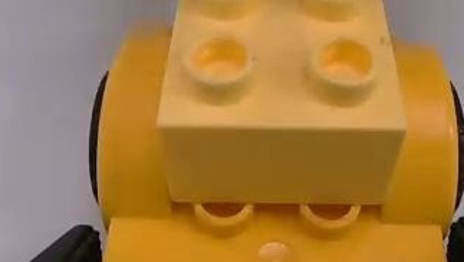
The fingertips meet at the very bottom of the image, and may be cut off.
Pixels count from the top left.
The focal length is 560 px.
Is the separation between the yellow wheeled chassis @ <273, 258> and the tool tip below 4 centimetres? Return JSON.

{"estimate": true}

